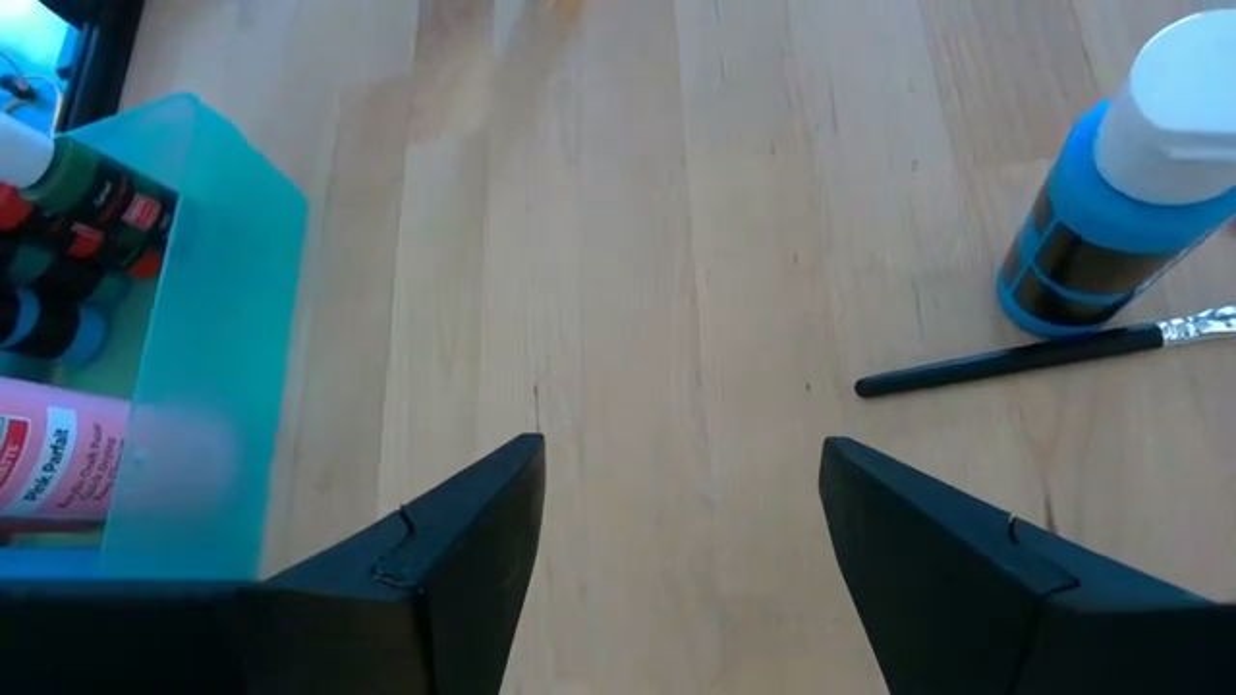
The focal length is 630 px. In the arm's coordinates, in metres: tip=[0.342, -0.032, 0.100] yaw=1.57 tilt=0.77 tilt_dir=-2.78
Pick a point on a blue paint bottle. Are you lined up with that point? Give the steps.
Blue paint bottle: pixel (1134, 201)
Going straight down, the gripper lands at: (761, 520)
Offset right in the image ~ 0.088 m
Offset up in the image ~ 0.051 m
Image right, in the arm's axes = (cos(yaw), sin(yaw)) = (cos(1.57), sin(1.57)) = (0.001, 1.000)
Image up, in the arm's axes = (-sin(yaw), cos(yaw)) = (-1.000, 0.001)
Move = offset right * image right + offset up * image up = 0.088 * (0.001, 1.000) + 0.051 * (-1.000, 0.001) = (-0.051, 0.088) m
Target = tip + move = (0.342, -0.032) + (-0.051, 0.088) = (0.291, 0.056) m
Length of the move = sqrt((-0.051)**2 + 0.088**2) = 0.102 m
Lined up (within 0.02 m)? 0.102 >= 0.02, so no
